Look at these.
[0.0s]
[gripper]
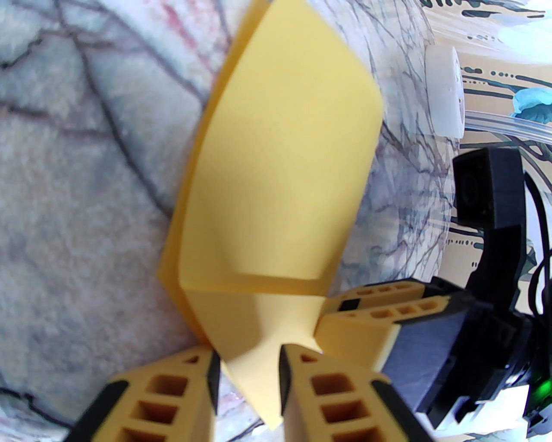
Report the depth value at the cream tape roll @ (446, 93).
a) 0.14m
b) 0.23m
b
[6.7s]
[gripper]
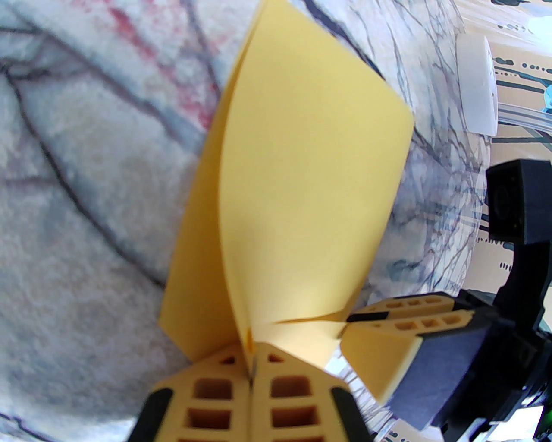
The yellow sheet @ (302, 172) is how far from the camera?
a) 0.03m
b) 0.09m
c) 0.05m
b
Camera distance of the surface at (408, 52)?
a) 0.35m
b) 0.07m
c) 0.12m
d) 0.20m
c
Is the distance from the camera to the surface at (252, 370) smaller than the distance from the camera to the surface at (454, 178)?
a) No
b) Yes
b
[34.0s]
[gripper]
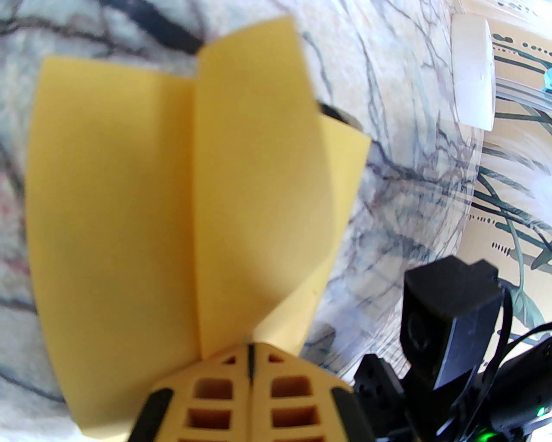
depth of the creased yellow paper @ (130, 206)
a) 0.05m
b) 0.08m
a
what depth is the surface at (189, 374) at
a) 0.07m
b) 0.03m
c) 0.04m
a
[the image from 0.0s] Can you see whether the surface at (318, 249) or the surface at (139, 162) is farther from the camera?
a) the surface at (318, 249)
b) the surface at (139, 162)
a
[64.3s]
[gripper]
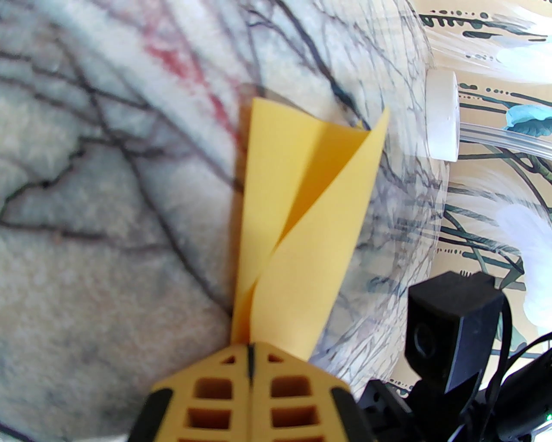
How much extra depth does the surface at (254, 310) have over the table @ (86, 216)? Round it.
0.04m
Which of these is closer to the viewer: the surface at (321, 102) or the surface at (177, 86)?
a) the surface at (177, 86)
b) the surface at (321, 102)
a
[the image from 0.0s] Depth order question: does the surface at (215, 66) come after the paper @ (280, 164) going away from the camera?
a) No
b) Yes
a
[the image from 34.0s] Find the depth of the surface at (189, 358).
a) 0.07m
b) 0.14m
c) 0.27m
a
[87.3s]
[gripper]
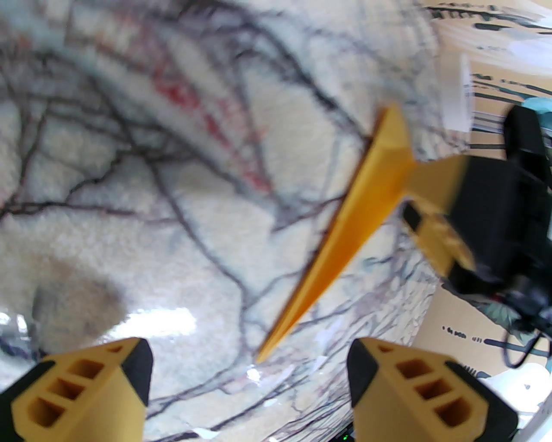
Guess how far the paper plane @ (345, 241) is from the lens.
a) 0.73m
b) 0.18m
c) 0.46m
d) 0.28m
b
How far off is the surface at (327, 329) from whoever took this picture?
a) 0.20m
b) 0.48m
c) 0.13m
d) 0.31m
a
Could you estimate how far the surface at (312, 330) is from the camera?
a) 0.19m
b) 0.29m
a
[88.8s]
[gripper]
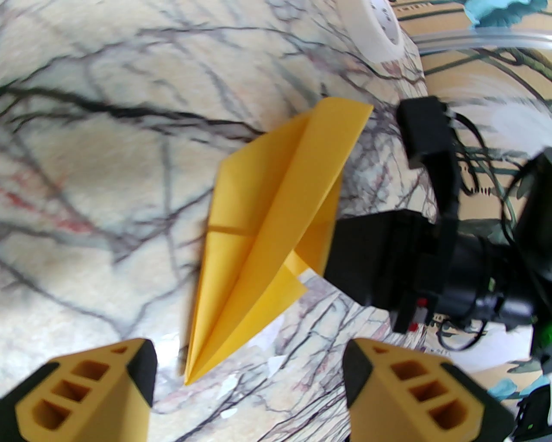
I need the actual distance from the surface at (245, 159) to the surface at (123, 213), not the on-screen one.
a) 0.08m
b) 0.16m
a
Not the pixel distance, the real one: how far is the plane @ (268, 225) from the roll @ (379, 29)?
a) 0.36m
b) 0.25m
b
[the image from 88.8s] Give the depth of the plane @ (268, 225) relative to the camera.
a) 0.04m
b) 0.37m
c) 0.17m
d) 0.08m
c
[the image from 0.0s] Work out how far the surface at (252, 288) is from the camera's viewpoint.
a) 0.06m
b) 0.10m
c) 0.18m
b
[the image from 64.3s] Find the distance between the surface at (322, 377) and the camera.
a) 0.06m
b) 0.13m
a
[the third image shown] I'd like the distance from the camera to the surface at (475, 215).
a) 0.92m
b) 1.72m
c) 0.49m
c
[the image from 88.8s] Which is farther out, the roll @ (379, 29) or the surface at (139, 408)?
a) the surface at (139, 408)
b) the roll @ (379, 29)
b
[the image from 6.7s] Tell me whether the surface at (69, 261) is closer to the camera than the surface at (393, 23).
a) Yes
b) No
a
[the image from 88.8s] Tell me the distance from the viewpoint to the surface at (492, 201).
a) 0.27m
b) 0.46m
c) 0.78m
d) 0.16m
b
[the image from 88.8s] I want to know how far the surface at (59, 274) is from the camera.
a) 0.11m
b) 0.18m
a
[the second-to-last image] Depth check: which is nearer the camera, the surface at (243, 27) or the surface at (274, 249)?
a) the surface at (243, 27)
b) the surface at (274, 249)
a
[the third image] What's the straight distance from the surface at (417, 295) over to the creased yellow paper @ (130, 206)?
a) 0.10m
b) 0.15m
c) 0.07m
a
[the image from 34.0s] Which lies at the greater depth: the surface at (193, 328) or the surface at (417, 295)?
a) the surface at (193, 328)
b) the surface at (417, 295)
b
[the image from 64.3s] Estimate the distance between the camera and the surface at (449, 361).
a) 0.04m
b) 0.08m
b
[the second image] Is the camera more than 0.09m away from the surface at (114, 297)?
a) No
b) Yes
a
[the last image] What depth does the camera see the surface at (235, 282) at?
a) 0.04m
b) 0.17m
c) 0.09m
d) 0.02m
b
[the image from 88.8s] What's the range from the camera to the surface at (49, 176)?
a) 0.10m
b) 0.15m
a
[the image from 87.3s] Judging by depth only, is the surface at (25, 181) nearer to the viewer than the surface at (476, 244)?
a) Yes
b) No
a
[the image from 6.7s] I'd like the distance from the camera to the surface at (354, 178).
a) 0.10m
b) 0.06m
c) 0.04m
a
